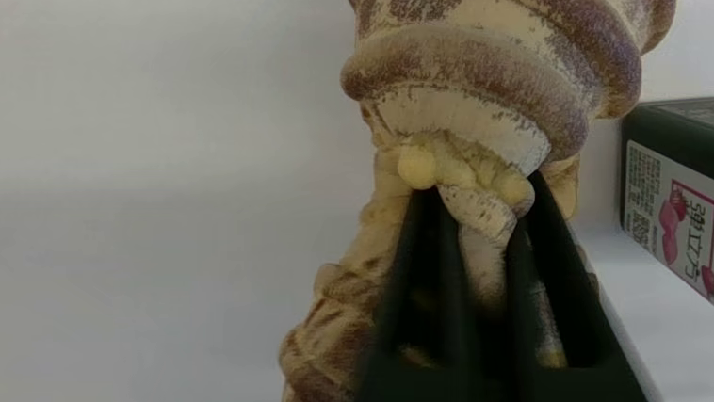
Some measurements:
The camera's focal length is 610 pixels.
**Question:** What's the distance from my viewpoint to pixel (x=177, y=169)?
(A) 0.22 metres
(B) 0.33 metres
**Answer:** (A)

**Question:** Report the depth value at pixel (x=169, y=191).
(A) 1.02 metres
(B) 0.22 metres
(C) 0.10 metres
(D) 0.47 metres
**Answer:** (B)

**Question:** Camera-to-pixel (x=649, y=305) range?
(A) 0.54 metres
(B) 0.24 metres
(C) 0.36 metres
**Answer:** (B)

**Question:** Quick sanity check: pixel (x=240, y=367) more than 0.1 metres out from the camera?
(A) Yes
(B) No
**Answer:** (A)

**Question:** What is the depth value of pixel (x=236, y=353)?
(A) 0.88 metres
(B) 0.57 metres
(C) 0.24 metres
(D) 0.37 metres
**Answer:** (C)

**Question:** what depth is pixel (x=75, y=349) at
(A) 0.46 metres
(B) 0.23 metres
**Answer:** (B)

